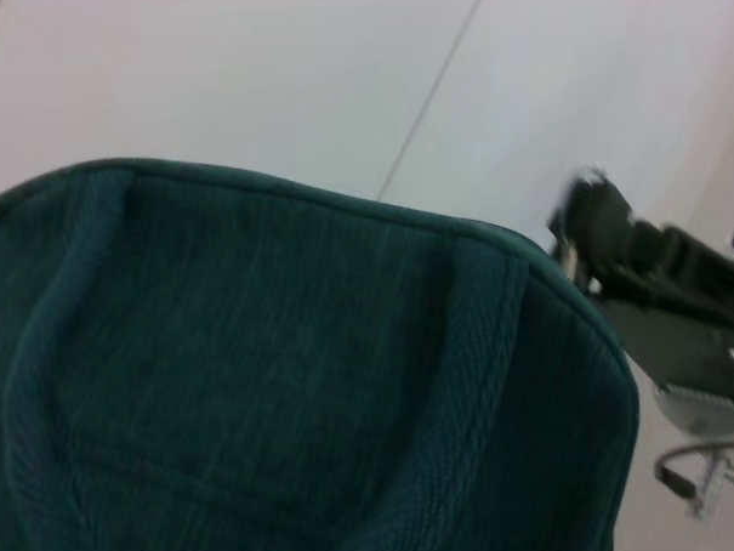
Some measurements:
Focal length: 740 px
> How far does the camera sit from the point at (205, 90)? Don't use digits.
fifty centimetres
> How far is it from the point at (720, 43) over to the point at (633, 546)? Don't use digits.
one hundred two centimetres
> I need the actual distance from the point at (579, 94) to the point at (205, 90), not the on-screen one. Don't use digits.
sixty-one centimetres
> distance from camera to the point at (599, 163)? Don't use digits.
one hundred eleven centimetres
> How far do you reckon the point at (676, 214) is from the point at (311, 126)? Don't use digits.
one hundred twenty centimetres
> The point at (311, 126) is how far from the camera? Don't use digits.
fifty-nine centimetres
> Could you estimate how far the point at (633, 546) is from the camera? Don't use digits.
one hundred fifty-seven centimetres
